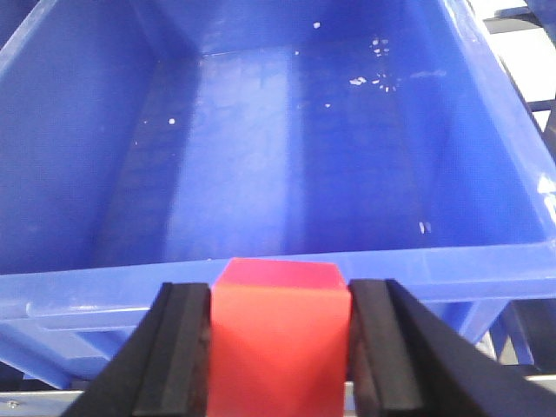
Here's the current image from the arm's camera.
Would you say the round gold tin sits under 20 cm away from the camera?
The camera can't see the round gold tin from here.
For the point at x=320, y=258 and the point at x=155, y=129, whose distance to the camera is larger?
the point at x=155, y=129
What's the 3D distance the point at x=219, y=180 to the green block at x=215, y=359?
I'd need a view that shows the green block, and this one doesn't.
